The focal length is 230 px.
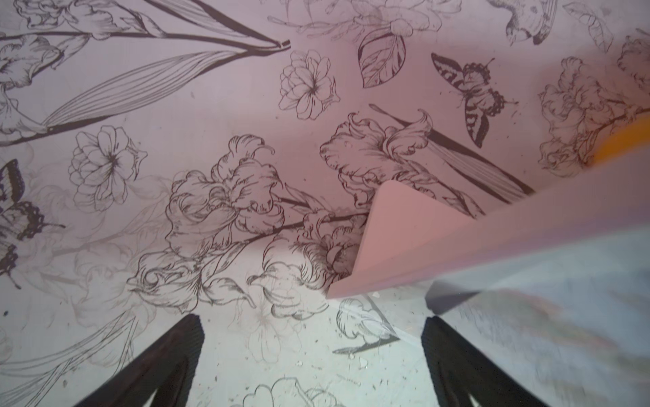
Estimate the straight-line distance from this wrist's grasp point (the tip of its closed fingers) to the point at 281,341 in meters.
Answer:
0.092

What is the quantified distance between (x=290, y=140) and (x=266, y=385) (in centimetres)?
17.6

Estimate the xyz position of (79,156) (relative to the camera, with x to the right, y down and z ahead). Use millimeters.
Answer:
(-184, -32, 179)

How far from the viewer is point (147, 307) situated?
0.165m

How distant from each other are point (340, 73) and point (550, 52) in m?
0.233

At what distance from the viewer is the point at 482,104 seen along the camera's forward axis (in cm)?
22.3

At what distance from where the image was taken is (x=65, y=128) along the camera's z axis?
0.181 metres

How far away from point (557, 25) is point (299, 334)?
0.398 metres

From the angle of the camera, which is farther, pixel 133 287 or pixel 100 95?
pixel 100 95

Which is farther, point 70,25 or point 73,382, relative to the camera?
point 70,25

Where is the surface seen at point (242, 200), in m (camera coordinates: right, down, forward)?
(-0.058, 0.001, 0.185)

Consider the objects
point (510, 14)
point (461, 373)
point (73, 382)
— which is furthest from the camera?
point (510, 14)

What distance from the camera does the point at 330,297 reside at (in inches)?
6.79

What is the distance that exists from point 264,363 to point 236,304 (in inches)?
1.74

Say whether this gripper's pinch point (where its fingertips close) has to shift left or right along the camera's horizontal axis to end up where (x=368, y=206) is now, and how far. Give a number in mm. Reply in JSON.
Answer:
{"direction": "right", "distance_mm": 46}

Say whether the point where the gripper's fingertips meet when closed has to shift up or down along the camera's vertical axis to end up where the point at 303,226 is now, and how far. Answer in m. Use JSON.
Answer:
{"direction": "up", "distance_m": 0.030}

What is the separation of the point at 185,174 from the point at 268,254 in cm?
9.0

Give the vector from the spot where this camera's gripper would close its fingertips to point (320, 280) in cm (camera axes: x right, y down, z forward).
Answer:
(0.5, 0.9, 8.5)

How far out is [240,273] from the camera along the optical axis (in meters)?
0.175

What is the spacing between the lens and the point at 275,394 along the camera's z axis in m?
0.163

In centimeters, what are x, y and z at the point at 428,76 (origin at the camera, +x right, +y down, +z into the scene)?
(11.2, -11.3, 22.3)

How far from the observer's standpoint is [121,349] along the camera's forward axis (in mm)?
159

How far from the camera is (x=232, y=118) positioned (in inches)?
7.71

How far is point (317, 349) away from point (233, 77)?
0.727 feet

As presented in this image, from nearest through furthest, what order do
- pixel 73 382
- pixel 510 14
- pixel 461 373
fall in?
pixel 461 373 < pixel 73 382 < pixel 510 14

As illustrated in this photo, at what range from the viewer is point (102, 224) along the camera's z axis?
17.2cm

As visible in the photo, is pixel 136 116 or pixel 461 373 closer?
pixel 461 373
